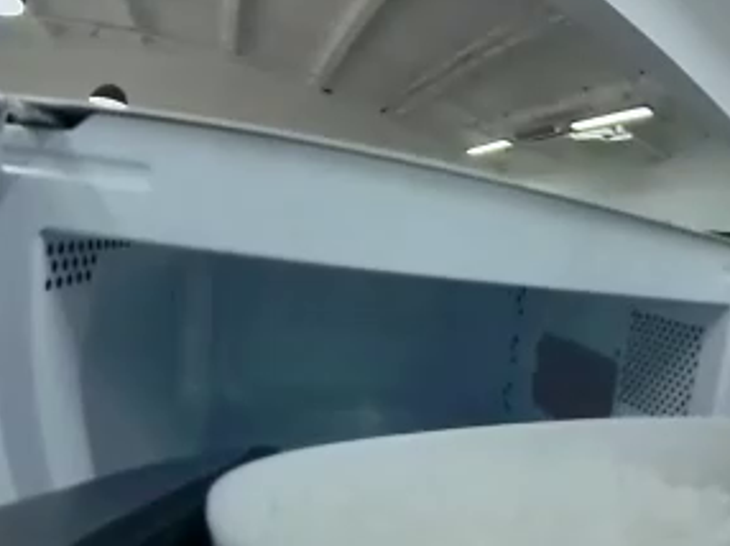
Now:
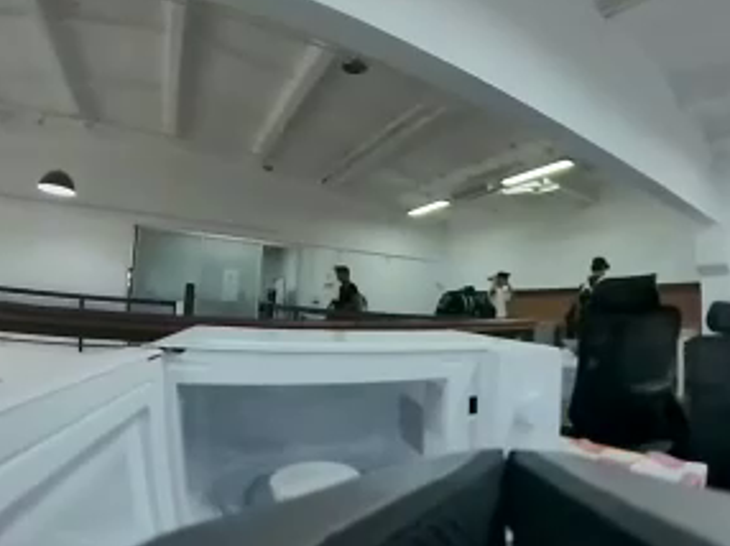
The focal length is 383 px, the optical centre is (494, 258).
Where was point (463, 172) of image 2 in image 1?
[529, 112]
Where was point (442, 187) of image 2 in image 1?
[506, 126]
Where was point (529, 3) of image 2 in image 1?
out of view
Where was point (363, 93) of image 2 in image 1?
[435, 15]
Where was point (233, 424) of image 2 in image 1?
[250, 360]
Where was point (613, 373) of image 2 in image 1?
hidden
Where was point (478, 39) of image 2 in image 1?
out of view
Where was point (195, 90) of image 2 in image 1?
[255, 5]
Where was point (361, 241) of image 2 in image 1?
hidden
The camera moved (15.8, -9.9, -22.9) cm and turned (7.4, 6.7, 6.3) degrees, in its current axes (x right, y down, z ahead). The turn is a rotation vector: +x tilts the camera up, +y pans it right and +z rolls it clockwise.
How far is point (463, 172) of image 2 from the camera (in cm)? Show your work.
Match in image 1: (529, 112)
Lens distortion: small
Corrected for the turn = (529, 112) rotated by (-7.4, -6.7, -6.3) degrees = (471, 166)
Shift in x = 471 - 463 = 8 px, too small to triangulate
Depth by eye ≈ 582.8 cm
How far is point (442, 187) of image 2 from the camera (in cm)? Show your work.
Match in image 1: (506, 126)
Lens distortion: small
Corrected for the turn = (506, 126) rotated by (-7.4, -6.7, -6.3) degrees = (450, 181)
Shift in x = 450 - 442 = 8 px, too small to triangulate
Depth by eye ≈ 603.9 cm
